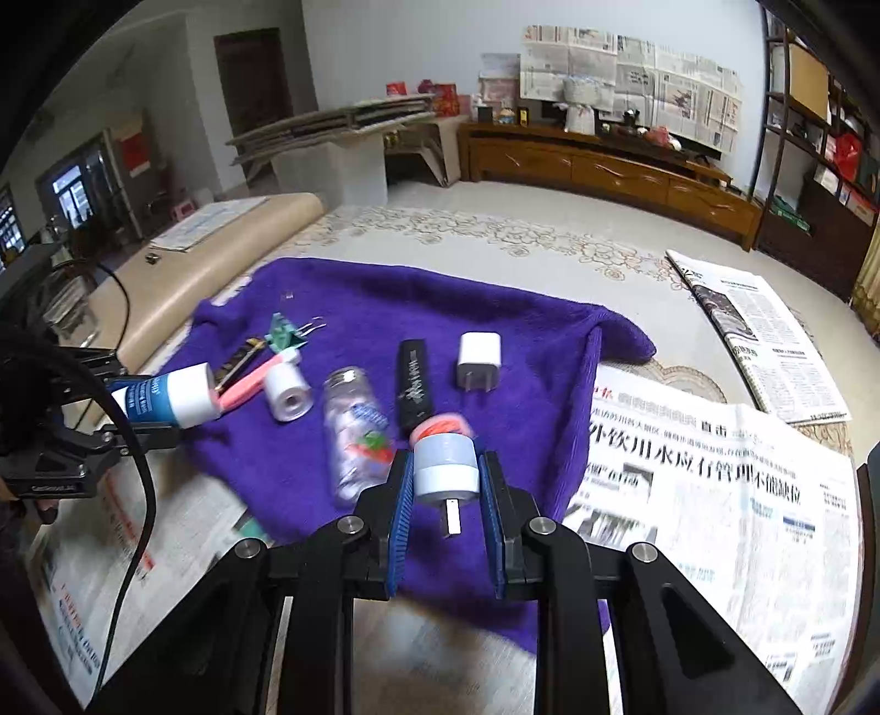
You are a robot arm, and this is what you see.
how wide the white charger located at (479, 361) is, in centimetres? 2.7 cm
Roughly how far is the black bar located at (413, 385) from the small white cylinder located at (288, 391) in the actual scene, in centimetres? 8.3 cm
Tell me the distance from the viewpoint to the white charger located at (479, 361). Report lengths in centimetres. 21.0 cm
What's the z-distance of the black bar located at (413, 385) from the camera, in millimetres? 219 mm
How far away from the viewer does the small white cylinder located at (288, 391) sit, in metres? 0.205 m
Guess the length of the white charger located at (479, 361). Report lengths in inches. 1.5 in
